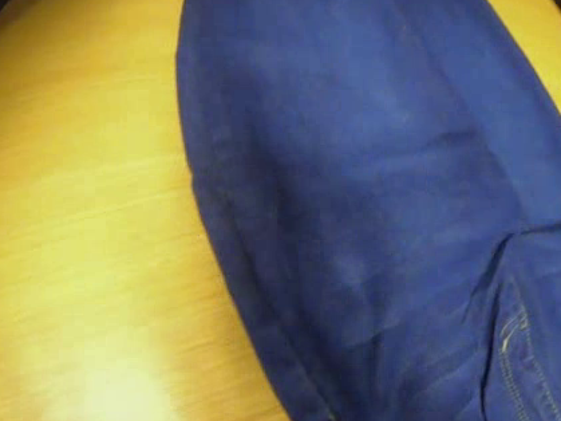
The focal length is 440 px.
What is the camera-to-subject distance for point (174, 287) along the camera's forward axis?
0.183m

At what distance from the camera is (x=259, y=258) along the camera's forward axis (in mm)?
189

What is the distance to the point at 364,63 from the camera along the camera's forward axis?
0.879 feet

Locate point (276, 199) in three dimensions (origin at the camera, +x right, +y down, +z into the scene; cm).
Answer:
(-0.2, -0.6, 20.6)

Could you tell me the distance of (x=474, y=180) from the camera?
0.245 m

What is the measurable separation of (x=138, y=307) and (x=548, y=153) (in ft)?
1.061

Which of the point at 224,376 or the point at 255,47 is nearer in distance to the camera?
the point at 224,376

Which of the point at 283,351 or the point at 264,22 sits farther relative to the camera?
the point at 264,22

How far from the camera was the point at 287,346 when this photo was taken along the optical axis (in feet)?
0.560

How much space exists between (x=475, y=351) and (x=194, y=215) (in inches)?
6.38

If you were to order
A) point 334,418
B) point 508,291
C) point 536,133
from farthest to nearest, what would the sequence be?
point 536,133 > point 508,291 > point 334,418

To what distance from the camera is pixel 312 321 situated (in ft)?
0.587

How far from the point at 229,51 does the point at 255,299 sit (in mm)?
163

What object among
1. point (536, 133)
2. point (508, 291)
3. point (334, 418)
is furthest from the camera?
point (536, 133)

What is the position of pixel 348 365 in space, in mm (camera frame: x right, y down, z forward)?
(26, 74, 171)

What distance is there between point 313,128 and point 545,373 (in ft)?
0.698

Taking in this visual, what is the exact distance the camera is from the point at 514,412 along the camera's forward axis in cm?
17.7

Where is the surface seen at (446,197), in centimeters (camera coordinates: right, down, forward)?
(9.4, -0.9, 23.2)

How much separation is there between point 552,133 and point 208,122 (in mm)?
294

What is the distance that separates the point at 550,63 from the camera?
41.6 cm

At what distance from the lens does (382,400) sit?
166mm

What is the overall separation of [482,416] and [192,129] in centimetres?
22.1
